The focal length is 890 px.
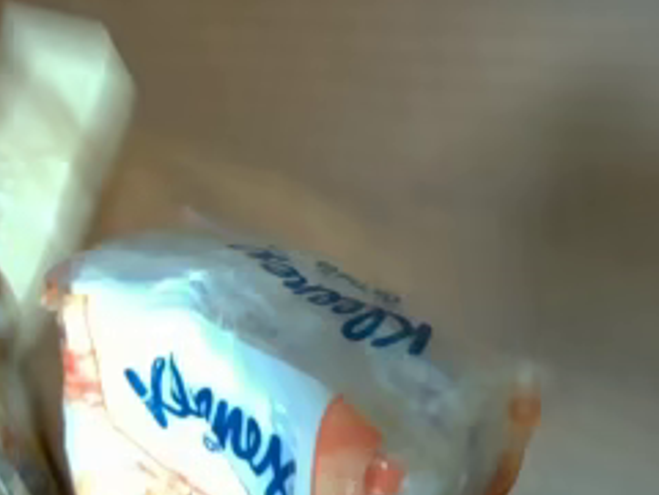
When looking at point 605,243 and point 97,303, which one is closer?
point 97,303

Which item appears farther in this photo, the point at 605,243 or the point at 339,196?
the point at 339,196

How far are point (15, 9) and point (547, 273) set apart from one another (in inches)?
7.60

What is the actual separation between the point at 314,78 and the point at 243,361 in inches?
6.82

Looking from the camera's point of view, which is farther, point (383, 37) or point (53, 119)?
point (53, 119)

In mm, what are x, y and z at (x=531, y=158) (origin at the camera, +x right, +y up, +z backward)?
(53, 23, -233)

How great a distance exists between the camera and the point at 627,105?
0.219 meters

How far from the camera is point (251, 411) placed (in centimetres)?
9.4

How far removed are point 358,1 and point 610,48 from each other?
6.9 centimetres

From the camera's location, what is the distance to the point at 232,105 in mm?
271

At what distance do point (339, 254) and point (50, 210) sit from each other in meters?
0.097

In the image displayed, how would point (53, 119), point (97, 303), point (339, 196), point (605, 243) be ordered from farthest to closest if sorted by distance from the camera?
point (53, 119), point (339, 196), point (605, 243), point (97, 303)

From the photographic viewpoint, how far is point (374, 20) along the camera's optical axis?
0.803 ft

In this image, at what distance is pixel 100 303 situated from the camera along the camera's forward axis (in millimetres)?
109

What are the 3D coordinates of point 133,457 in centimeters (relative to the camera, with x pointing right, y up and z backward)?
(-2.4, -2.6, -11.1)

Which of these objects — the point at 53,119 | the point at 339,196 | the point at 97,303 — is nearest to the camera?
the point at 97,303

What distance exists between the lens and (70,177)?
0.286 meters

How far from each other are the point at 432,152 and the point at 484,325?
0.050 meters

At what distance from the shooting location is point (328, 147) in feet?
0.848

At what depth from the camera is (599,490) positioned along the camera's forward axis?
0.242 meters

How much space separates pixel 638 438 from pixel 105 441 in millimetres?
167

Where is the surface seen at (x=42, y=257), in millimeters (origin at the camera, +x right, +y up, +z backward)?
(-97, -4, -305)

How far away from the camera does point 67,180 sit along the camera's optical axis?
28.6 centimetres
